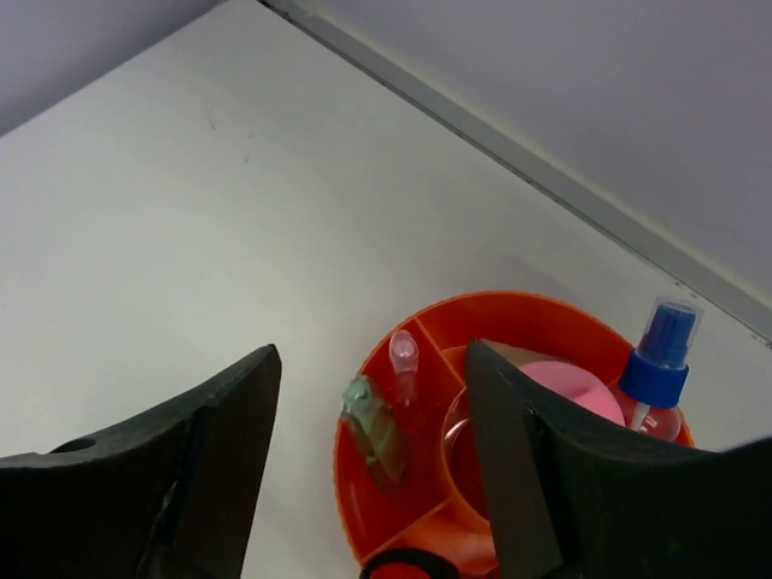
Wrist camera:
**Question:** A person facing the same way as the camera: which side of the blue-capped spray bottle at (x=656, y=368) is the black scissors handle at (x=413, y=560) on for them, right or left?
**Answer:** left

**Question:** Of left or right, which half of the picture contains the part of the tub at (x=532, y=306)?
**Answer:** right

**Question:** Suppose wrapping paper unrolled sideways across the frame reached the blue-capped spray bottle at (x=656, y=368) first and the black scissors handle at (x=413, y=560) second. Which edge, left or right, did it start at?
**Answer:** right

**Question:** Scanning upward from the bottom edge of the image, which of the blue-capped spray bottle at (x=656, y=368) or the black scissors handle at (x=413, y=560) do you hit last?
**Answer:** the blue-capped spray bottle

**Question:** If you cropped rows off the top of the photo one at a time, which of the blue-capped spray bottle at (x=656, y=368) or the black scissors handle at (x=413, y=560) would disappear first?
**Answer:** the blue-capped spray bottle

